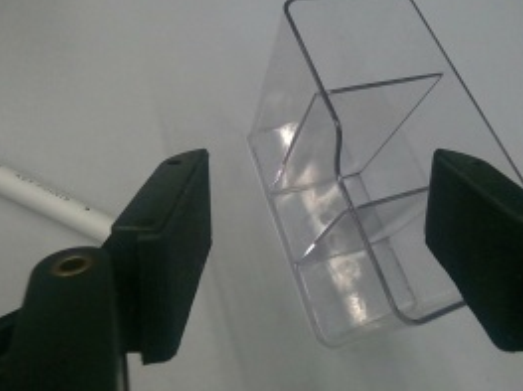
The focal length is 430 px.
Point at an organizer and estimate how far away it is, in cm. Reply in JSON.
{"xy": [366, 100], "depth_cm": 19.6}
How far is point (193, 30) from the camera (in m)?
0.29
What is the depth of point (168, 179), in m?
0.09
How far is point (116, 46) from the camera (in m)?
0.27
